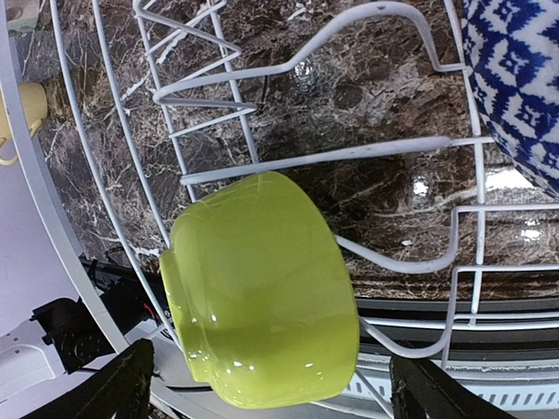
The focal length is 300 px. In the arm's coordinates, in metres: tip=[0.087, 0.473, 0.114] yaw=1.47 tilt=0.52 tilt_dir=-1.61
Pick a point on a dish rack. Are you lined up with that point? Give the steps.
Dish rack: at (369, 384)
Going straight down, the gripper lands at: (272, 361)
Gap right in the picture: about 0.038 m
Gap up in the picture: about -0.144 m
Picture right, in the arm's axes = (cos(yaw), sin(yaw)) = (cos(1.47), sin(1.47)) = (0.101, 0.995)
Picture up, in the arm's axes = (-sin(yaw), cos(yaw)) = (-0.995, 0.101)
Move = gap right * picture right + gap up * picture up = 0.038 * (0.101, 0.995) + (-0.144) * (-0.995, 0.101) = (0.147, 0.023) m
New position = tip + move = (0.087, 0.473) + (0.147, 0.023) = (0.234, 0.496) m
Length of the move = sqrt(0.147^2 + 0.023^2) = 0.149 m
Lined up (within 0.02 m)? 0.149 >= 0.02, so no
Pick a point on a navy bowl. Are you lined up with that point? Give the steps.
Navy bowl: at (519, 130)
Going straight down, the gripper lands at: (272, 361)
Gap right in the picture: about 0.059 m
Gap up in the picture: about 0.078 m
Picture right, in the arm's axes = (cos(yaw), sin(yaw)) = (cos(1.47), sin(1.47)) = (0.101, 0.995)
Picture up, in the arm's axes = (-sin(yaw), cos(yaw)) = (-0.995, 0.101)
Move = gap right * picture right + gap up * picture up = 0.059 * (0.101, 0.995) + 0.078 * (-0.995, 0.101) = (-0.072, 0.067) m
New position = tip + move = (0.087, 0.473) + (-0.072, 0.067) = (0.015, 0.540) m
Length of the move = sqrt((-0.072)^2 + 0.067^2) = 0.098 m
Lined up (within 0.02 m)? 0.098 >= 0.02, so no
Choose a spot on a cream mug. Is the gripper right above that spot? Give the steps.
Cream mug: at (31, 92)
Going straight down, the gripper lands at: (272, 361)
Gap right in the picture: about -0.426 m
Gap up in the picture: about 0.102 m
Picture right, in the arm's axes = (cos(yaw), sin(yaw)) = (cos(1.47), sin(1.47)) = (0.101, 0.995)
Picture up, in the arm's axes = (-sin(yaw), cos(yaw)) = (-0.995, 0.101)
Move = gap right * picture right + gap up * picture up = -0.426 * (0.101, 0.995) + 0.102 * (-0.995, 0.101) = (-0.145, -0.414) m
New position = tip + move = (0.087, 0.473) + (-0.145, -0.414) = (-0.058, 0.059) m
Length of the move = sqrt((-0.145)^2 + (-0.414)^2) = 0.439 m
Lined up (within 0.02 m)? 0.439 >= 0.02, so no
